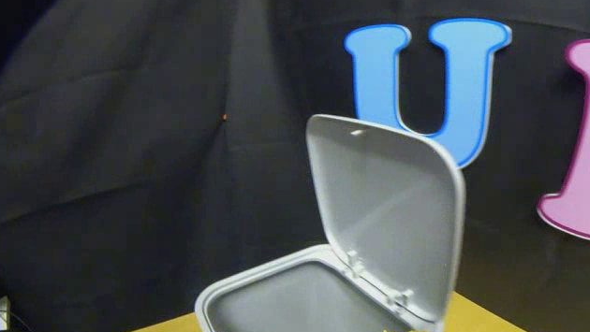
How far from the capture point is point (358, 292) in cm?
33.4

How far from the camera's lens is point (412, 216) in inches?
8.49

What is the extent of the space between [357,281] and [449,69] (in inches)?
14.54

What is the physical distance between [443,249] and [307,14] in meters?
0.598

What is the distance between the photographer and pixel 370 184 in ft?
0.857

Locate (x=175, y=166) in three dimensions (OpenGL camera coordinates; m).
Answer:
(-0.456, 0.020, -1.068)

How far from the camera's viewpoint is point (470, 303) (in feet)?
1.736

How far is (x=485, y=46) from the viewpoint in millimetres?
329

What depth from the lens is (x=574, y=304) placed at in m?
0.278

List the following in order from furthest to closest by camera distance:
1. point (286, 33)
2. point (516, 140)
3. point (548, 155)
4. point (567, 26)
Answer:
point (286, 33), point (516, 140), point (548, 155), point (567, 26)

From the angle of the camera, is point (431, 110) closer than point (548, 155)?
No

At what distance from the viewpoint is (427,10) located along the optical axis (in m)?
0.396

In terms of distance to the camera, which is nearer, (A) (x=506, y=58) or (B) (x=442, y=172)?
(B) (x=442, y=172)

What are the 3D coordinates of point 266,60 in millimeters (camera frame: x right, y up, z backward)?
(-87, 289, -689)

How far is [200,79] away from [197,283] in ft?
3.002

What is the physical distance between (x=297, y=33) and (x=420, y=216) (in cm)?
56.5

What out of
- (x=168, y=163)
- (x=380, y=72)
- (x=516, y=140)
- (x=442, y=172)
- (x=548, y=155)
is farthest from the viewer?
(x=168, y=163)

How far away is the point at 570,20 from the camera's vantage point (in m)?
0.211

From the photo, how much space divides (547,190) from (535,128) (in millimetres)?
105

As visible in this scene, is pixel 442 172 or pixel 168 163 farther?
pixel 168 163

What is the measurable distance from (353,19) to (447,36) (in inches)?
8.26

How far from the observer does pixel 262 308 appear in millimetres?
369

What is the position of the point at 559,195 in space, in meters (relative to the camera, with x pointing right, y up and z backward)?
(0.354, -0.031, -0.288)
